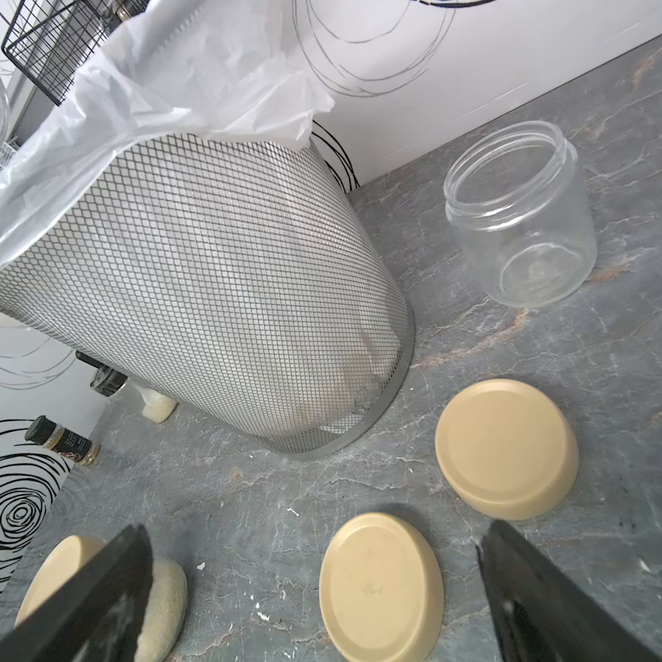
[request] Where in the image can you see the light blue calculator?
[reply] no light blue calculator in view
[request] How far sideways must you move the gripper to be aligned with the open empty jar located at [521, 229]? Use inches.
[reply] right 5.1 inches
